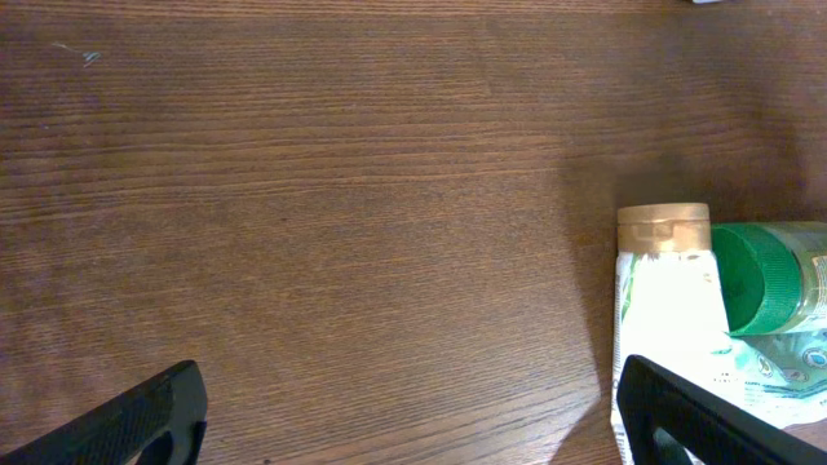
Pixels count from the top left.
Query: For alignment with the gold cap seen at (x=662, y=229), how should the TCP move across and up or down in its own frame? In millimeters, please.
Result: It's 141 millimeters to the right and 30 millimeters down in the gripper's frame.
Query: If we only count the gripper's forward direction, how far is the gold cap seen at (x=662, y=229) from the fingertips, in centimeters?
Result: Approximately 14.4 centimeters.
